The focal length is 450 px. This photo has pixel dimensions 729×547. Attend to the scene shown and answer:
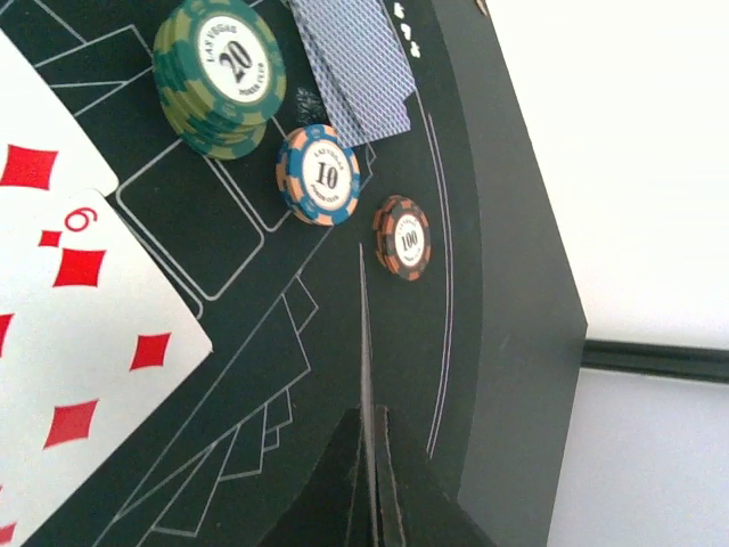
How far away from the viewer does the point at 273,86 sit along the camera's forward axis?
0.488ft

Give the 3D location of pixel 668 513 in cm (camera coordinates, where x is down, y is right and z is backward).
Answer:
(23.9, 31.0, -44.3)

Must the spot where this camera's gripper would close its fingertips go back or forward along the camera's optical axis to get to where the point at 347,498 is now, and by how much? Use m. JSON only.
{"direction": "back", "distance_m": 0.038}

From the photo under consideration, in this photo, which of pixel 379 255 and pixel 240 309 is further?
pixel 379 255

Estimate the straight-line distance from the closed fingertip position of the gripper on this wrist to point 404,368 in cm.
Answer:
14.5

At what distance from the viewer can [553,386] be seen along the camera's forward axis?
17.61 inches

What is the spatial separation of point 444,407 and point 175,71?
22.7 cm

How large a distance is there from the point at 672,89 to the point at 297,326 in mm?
329

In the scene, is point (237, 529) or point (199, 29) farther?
point (237, 529)

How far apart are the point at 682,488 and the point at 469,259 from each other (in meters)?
0.373

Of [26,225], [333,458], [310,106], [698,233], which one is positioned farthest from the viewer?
[698,233]

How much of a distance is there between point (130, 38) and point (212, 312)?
0.284 ft

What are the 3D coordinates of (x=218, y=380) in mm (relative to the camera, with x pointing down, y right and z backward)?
(36, -48, -151)

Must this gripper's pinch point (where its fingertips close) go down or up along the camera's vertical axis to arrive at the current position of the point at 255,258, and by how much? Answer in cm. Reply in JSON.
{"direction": "up", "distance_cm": 3.9}

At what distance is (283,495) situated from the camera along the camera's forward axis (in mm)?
172

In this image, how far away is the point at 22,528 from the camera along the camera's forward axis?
10.7 cm

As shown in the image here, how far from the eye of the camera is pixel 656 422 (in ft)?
1.647

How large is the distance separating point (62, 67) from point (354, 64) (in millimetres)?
119

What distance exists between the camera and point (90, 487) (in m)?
0.120

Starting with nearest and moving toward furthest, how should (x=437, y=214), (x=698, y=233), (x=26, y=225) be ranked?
(x=26, y=225)
(x=437, y=214)
(x=698, y=233)

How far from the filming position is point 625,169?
0.385 m

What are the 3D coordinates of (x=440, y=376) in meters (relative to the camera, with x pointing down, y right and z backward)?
(0.061, 0.048, -0.269)

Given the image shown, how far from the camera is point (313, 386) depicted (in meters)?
0.186

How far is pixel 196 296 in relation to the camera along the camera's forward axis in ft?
0.476

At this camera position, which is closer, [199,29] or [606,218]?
[199,29]

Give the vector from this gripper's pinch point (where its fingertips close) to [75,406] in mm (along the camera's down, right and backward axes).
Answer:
(1, -77, -20)

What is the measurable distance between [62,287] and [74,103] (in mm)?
49
